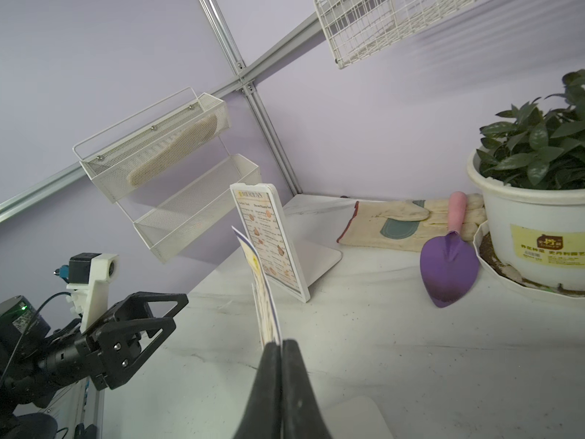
Input: Cutting a taut straight cable from the camera to each object, which object, the potted plant @ <552, 165> or the purple trowel @ <449, 264>, gets the longer cable?
Output: the purple trowel
Input: Suppose the robot wants the translucent white narrow rack @ <199, 197> to leave its view as fast as possible. Should it rotate the camera right or left?
Output: right
Input: Suppose another picture is butted against this photo's right edge. Is the cloth @ <384, 224> nearer that shared border than the opposite edge?
Output: yes
